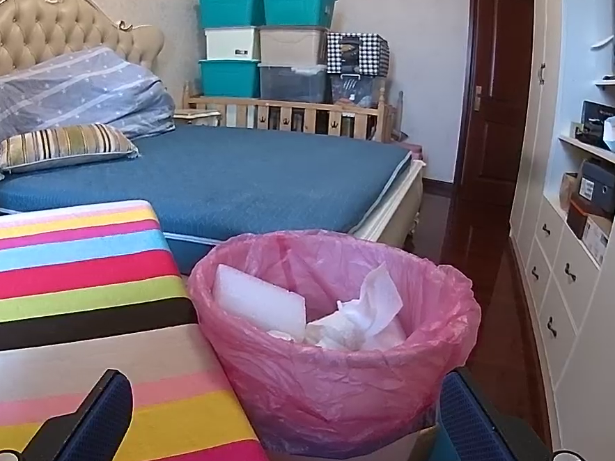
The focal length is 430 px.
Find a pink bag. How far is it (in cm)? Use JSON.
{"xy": [311, 400], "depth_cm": 25.9}
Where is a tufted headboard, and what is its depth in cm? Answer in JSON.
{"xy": [40, 20], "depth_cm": 190.1}
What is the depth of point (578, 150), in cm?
158.6
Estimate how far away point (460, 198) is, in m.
3.66
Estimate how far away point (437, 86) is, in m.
3.60
